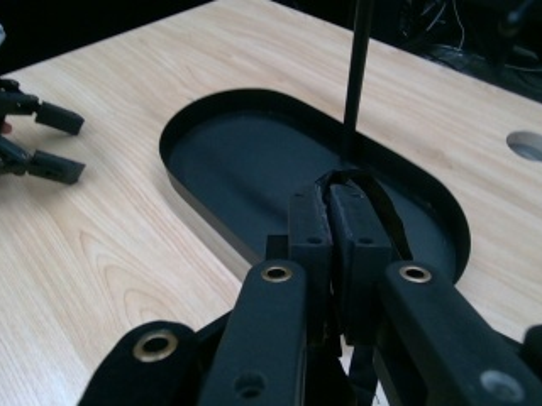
Estimate the distance between the camera and the oval black tray near <215, 198>. Measure in inches. Answer in JSON.
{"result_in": 13.0}
Looking at this photo, what's the depth of the surface at <144, 259> (inches)? Answer in JSON.
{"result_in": 11.5}
Estimate the true distance between the oval black tray near <215, 198> and the surface at <158, 27>. Measure in inches. Answer in JSON.
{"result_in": 15.1}
What is the distance between the camera and the surface at <420, 38> (inches)? Answer in JSON.
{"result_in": 64.3}
Need the closer of the surface at <158, 27> and the surface at <182, 192> to the camera. Answer in JSON.
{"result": "surface at <182, 192>"}
Find the distance between the surface at <151, 117> and the camera. Measure in inches. Answer in JSON.
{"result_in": 16.5}
How far does the surface at <68, 269> lie from the point of view of this shot (inches)? Answer in JSON.
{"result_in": 11.4}
